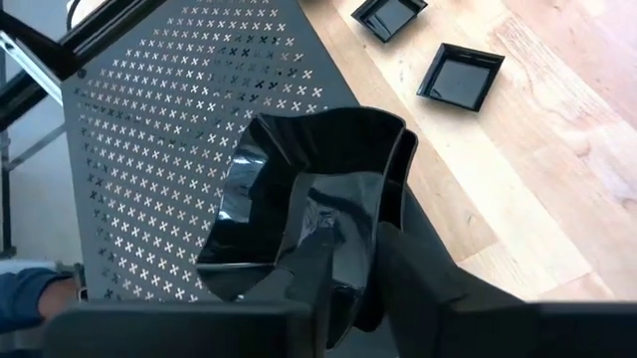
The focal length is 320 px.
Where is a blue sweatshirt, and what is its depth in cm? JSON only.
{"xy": [23, 284], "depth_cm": 57.7}
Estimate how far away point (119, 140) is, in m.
0.257
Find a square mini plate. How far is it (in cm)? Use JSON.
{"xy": [463, 70], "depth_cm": 32.2}
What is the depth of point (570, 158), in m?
0.276
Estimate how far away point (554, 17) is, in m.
0.309
